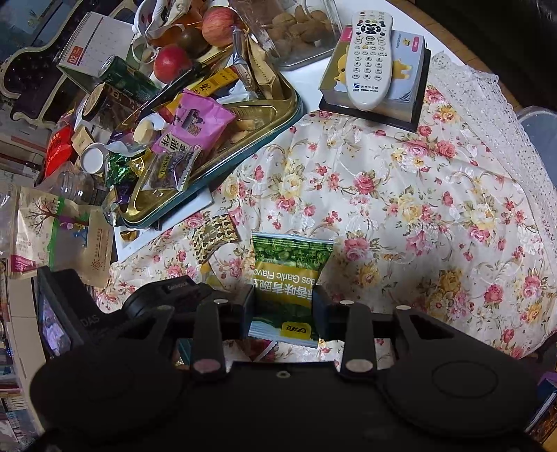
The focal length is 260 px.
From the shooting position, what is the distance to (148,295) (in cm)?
17.1

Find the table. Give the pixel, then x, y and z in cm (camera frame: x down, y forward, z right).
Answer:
(400, 216), at (-1.3, 25.9, 12.4)

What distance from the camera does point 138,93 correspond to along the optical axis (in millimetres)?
408

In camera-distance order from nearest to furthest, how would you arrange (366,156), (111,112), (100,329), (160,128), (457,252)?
(100,329)
(457,252)
(366,156)
(160,128)
(111,112)

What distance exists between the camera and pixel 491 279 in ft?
0.686

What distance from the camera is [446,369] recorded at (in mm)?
48

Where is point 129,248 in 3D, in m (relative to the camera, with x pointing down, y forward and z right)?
(0.034, 0.379, -0.261)

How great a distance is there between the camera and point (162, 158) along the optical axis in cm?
29.1

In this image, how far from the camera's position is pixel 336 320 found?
0.096 meters

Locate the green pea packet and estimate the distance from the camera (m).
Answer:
(291,275), 0.143 m

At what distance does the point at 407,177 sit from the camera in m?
0.257

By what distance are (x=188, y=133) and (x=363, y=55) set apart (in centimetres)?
22.7

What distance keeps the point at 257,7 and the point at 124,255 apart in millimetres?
457

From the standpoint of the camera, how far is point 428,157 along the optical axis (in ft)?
0.814

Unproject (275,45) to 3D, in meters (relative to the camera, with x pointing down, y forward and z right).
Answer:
(-0.265, 0.308, -0.014)

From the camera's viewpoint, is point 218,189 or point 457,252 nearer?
point 457,252

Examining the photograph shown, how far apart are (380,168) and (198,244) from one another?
24.4cm

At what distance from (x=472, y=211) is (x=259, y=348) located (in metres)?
0.288

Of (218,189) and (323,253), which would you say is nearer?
(323,253)
